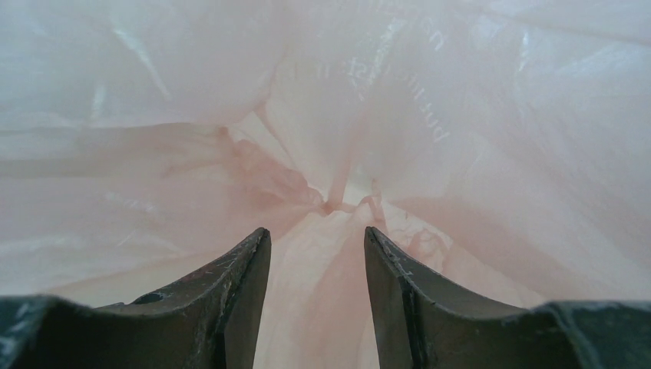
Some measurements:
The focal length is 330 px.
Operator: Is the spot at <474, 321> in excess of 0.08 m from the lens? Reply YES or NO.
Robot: NO.
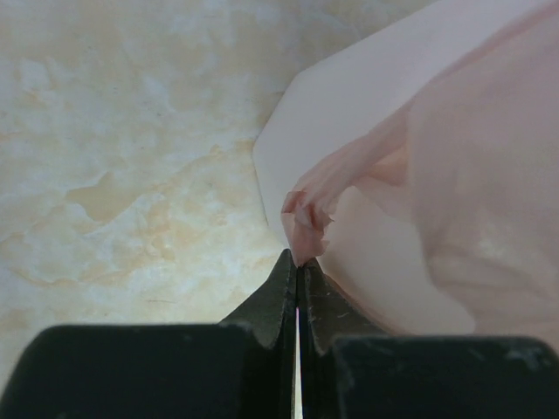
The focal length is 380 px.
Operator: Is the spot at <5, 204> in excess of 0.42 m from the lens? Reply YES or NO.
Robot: NO.
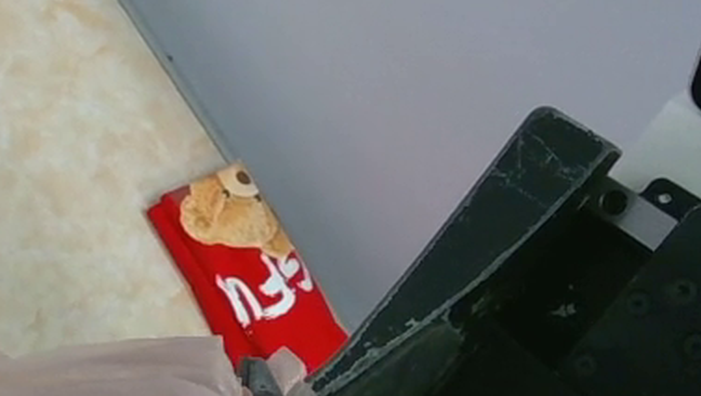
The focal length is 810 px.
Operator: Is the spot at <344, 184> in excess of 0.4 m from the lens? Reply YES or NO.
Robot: YES.
